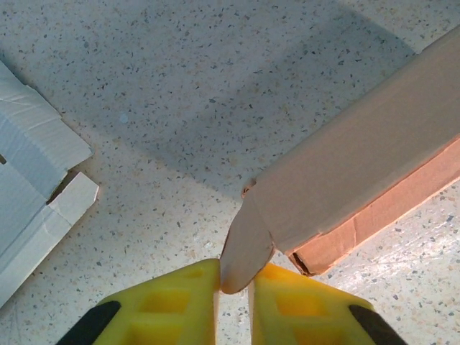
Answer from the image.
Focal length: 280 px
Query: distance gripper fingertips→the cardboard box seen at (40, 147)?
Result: 0.19 m
